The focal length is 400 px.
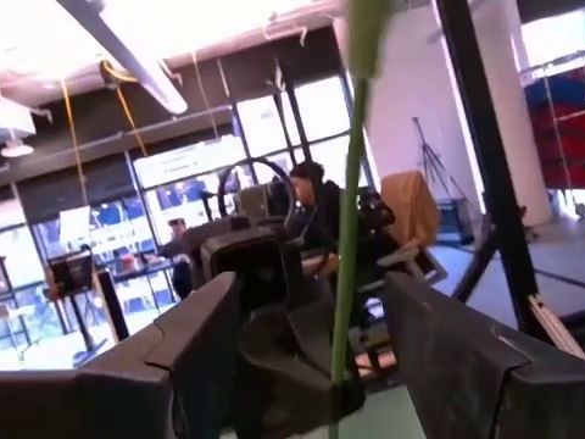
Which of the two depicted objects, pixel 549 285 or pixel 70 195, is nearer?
pixel 549 285

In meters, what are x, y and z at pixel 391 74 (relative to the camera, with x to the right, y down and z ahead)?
(1.153, -1.684, 4.666)

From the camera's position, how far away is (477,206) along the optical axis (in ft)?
14.779

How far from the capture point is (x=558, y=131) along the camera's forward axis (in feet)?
13.433

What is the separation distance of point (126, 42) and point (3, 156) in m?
2.872

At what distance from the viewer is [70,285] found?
3.869m

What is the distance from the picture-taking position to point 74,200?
14.260 feet

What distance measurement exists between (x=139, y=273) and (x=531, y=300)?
415.6 centimetres

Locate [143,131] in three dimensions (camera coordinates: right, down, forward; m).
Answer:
(-1.674, -0.989, 4.350)

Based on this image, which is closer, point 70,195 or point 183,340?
point 183,340

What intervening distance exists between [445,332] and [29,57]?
430.6cm

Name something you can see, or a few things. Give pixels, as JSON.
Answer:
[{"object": "stem", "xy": [347, 220]}]

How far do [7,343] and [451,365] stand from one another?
5.297 metres

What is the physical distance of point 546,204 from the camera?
416.9cm

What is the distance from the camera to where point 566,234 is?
3.893 m

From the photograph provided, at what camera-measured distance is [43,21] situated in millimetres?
3009

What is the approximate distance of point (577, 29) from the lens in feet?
14.164
